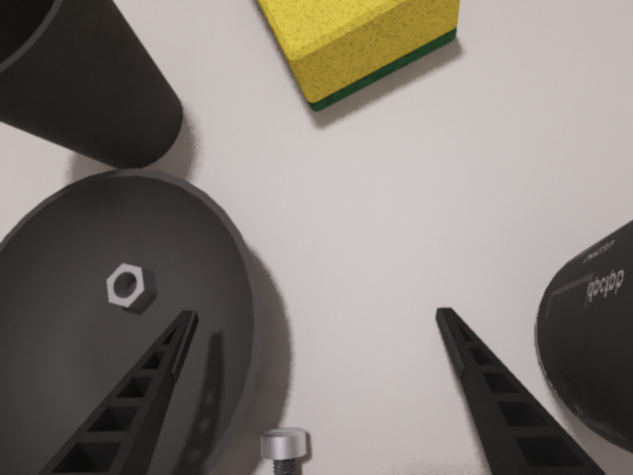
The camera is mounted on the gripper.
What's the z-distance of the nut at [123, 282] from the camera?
I'd estimate 7 in.
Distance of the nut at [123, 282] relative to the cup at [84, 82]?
I'd say 3 in.
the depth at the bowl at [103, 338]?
Roughly 7 in from the viewpoint.
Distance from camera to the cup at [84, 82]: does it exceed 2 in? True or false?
true
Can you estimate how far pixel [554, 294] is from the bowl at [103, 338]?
I get 7 in.
